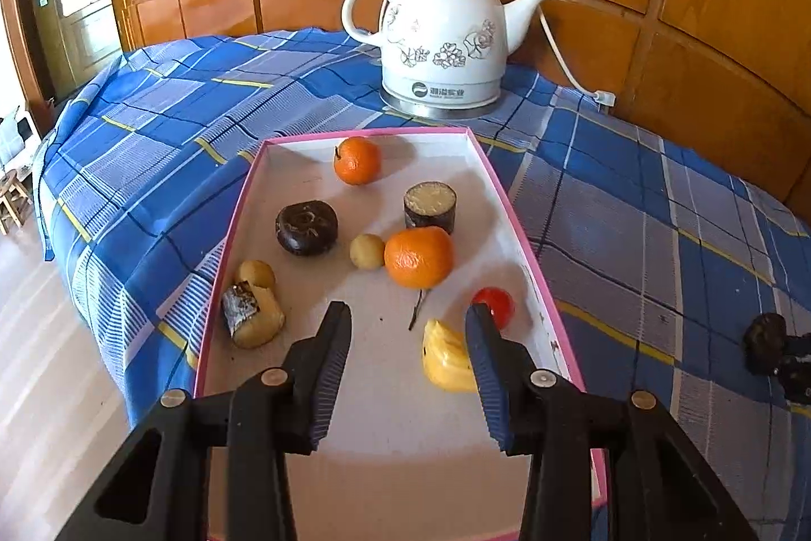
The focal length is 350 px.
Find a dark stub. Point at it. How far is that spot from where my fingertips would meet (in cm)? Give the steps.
Where the fingertips would meet: at (406, 310), depth ≈ 13.1 cm
Dark stub: at (430, 206), depth ≈ 23.0 cm
Ahead = object depth - fingertip depth = 23.0 - 13.1 = 9.9 cm
Right of the fingertips ≈ 1.6 cm
Down from the fingertips ≈ -4.4 cm
Distance = √(ahead² + right² + down²) = √(9.9² + 1.6² + (-4.4)²) = 11.0 cm
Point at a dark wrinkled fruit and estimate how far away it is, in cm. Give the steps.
Position in the image: (306, 227)
Edges: (276, 235), (338, 224)
Span in pixels = √((338 - 276)² + (235 - 224)²) = 63 px
Physical span ≈ 4.1 cm
Distance = focal length · physical span / span in pixels = 350 · 4.1 / 63 = 22.8 cm
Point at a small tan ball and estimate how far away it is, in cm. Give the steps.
Position in the image: (367, 250)
Edges: (367, 233), (367, 270)
Span in pixels = 270 - 233 = 37 px
Physical span ≈ 2.3 cm
Distance = focal length · physical span / span in pixels = 350 · 2.3 / 37 = 21.8 cm
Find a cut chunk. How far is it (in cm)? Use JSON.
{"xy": [251, 317], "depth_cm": 15.9}
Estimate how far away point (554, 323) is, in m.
0.17
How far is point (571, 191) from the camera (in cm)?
28.9
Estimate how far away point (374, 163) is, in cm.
26.7
